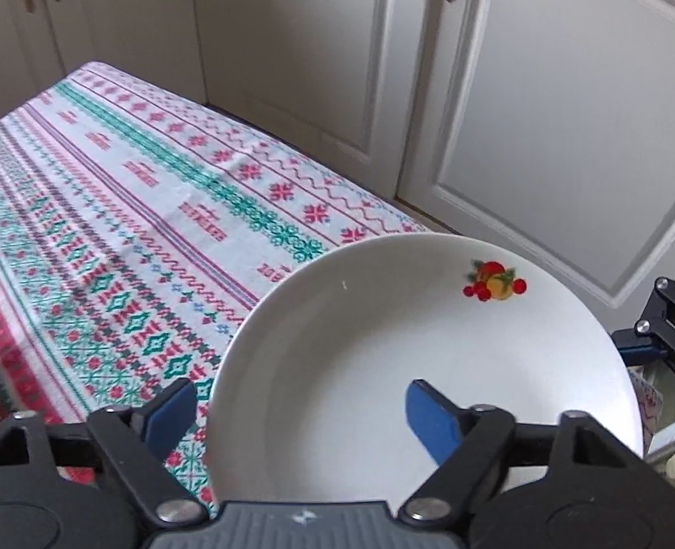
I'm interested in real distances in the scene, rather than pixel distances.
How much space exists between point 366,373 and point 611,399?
0.374ft

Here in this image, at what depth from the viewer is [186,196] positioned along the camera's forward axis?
25.3cm

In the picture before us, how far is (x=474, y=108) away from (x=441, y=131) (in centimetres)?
8.8

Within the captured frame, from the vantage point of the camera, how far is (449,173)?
0.784 metres

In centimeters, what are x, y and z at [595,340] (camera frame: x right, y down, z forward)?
(12.0, 2.9, 16.8)

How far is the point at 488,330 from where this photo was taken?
0.638 ft

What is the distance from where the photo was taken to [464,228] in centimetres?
83.7

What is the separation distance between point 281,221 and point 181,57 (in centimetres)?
97.1

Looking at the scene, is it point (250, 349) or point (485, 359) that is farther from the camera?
point (485, 359)

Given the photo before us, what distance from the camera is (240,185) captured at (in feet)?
0.853

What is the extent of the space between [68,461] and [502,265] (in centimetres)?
19.1

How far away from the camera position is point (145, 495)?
0.060 metres

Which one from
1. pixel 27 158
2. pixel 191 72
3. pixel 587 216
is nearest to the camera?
pixel 27 158

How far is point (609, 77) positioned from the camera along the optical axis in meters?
0.465

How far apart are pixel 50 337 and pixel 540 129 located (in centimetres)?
68.7

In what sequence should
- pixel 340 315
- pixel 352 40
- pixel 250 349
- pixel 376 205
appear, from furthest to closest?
pixel 352 40
pixel 376 205
pixel 340 315
pixel 250 349

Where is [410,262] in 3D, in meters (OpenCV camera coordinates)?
(0.034, -0.006, 0.197)

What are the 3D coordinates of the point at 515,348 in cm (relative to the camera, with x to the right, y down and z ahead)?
(8.6, 3.5, 18.9)

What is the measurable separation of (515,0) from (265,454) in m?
0.642

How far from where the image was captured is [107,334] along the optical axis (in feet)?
0.639

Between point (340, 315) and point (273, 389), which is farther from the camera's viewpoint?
point (340, 315)

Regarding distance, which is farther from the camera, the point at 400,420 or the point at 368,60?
the point at 368,60

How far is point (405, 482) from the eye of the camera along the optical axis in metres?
0.158
